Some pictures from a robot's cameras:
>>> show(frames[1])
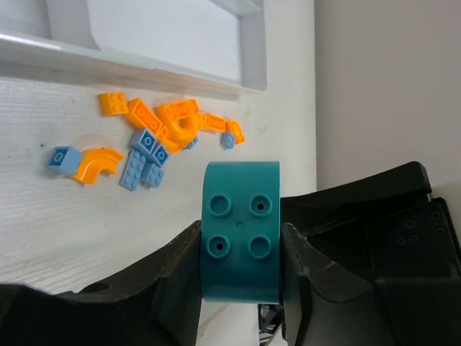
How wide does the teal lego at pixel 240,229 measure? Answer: 0.031 meters
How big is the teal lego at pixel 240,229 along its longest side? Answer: 0.058 meters
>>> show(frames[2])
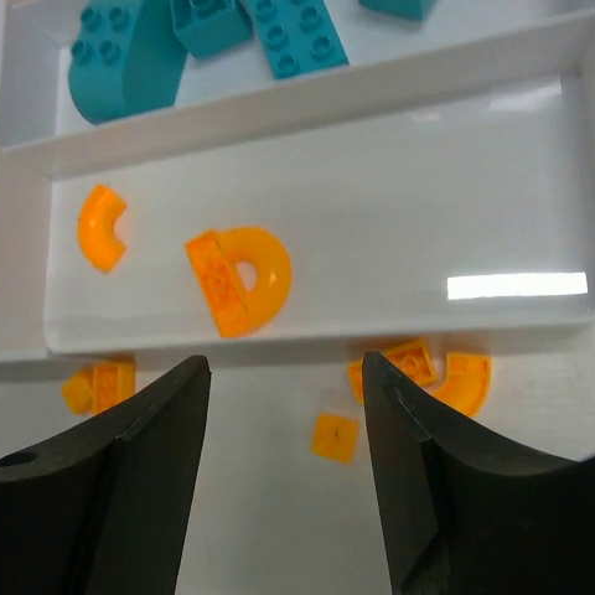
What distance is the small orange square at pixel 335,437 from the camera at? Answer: 0.190 meters
